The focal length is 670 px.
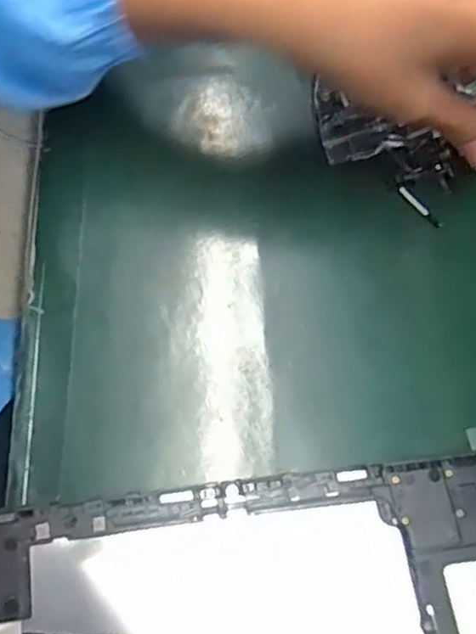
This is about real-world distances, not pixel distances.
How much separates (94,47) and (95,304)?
0.115m

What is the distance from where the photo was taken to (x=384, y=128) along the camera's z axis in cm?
34.0

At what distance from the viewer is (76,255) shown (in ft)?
1.029

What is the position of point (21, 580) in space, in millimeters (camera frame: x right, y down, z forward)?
(-77, 92, 245)

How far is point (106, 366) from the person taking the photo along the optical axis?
0.987 feet

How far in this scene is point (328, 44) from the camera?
25.9 centimetres

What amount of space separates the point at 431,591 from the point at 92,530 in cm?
12.5

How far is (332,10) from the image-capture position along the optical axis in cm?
24.8

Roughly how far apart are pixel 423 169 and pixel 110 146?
0.160m

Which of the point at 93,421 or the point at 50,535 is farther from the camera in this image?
the point at 93,421

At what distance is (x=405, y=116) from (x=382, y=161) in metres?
0.062

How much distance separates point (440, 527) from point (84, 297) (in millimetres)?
173

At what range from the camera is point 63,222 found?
31.7cm

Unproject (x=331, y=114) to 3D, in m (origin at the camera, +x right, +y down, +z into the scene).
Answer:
(0.048, -0.107, 0.347)

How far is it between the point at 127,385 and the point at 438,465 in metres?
0.131

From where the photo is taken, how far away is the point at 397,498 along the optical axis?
273mm

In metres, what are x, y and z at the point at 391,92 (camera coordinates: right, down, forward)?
(0.062, -0.092, 0.271)

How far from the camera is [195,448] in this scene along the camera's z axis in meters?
0.299

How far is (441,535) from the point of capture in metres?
0.272
